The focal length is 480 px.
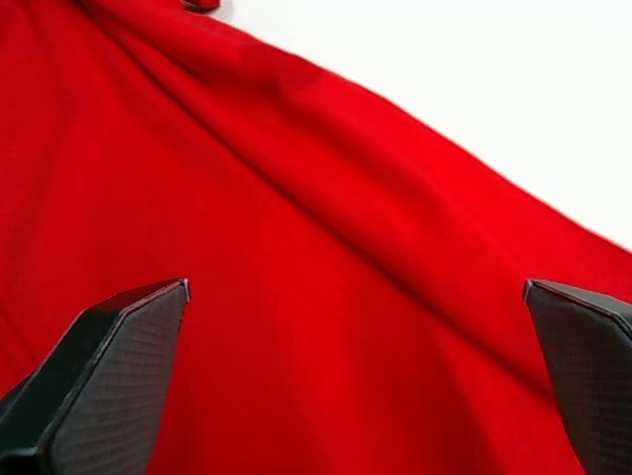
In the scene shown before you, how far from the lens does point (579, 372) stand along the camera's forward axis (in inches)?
3.14

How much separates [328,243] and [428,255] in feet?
0.123

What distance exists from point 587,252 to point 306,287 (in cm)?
9.4

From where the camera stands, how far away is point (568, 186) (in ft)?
0.548

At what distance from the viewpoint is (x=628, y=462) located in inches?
2.59

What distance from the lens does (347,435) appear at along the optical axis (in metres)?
0.127

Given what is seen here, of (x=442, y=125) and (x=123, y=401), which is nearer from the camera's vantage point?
(x=123, y=401)

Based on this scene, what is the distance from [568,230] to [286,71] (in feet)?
0.449

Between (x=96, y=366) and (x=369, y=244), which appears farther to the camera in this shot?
(x=369, y=244)

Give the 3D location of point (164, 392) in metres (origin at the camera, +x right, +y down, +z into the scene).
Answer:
(-0.029, 0.029, 0.090)

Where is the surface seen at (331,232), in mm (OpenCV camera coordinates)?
(6, -2, 175)

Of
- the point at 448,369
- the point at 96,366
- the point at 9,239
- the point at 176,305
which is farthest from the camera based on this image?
the point at 9,239

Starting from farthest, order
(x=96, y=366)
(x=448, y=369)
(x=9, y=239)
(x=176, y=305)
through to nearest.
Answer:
(x=9, y=239), (x=448, y=369), (x=176, y=305), (x=96, y=366)

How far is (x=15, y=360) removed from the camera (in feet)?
0.521

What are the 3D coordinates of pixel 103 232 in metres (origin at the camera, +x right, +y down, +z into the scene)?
(-0.082, -0.002, 0.187)

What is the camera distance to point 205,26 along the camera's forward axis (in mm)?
239

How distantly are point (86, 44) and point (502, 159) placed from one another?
228 millimetres

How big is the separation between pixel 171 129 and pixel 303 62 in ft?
0.224

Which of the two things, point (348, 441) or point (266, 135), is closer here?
point (348, 441)

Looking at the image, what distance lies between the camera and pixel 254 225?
184 millimetres

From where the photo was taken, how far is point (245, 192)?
7.63 inches

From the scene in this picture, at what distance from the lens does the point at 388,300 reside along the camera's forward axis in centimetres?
15.5

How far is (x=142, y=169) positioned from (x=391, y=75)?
12.1 cm
